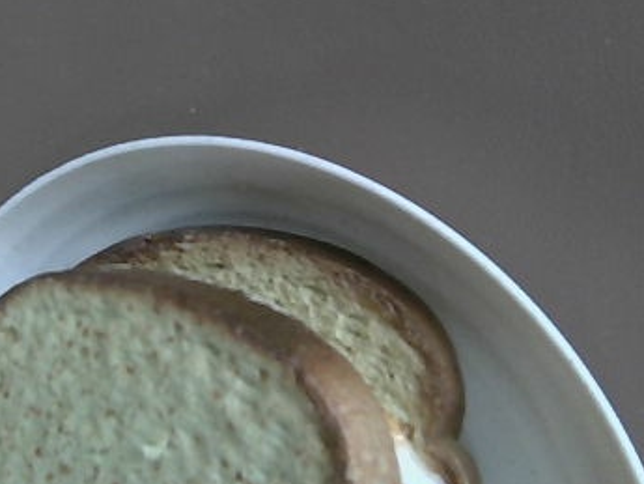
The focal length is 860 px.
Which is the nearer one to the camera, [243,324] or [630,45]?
[243,324]

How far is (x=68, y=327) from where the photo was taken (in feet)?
0.56

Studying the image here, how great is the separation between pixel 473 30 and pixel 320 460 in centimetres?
10.0

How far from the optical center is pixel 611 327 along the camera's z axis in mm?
189

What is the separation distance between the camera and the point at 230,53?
0.21 m

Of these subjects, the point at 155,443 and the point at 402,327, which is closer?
the point at 155,443

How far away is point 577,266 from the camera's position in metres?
0.19

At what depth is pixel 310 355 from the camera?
0.15 metres

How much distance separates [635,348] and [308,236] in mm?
72

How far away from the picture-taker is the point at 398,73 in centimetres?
19.9

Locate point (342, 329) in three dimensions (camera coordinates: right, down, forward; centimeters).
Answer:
(0.4, 1.9, 19.1)

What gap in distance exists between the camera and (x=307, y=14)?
20.6cm

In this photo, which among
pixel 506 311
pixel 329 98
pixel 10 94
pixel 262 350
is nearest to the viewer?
pixel 262 350

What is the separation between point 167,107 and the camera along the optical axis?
224 millimetres

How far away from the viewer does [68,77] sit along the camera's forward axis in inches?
9.27

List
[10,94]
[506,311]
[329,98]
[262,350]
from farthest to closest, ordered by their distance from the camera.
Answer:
[10,94] → [329,98] → [506,311] → [262,350]

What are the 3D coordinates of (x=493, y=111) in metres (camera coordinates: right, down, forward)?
(0.037, -0.029, 0.192)

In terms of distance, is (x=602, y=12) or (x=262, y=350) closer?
(x=262, y=350)

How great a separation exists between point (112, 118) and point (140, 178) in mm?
34

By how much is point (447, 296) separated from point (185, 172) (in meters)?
0.07

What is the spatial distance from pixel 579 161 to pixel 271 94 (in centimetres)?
7.3

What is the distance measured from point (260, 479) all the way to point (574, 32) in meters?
0.11

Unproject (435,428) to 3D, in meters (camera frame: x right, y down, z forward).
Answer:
(0.023, 0.039, 0.186)
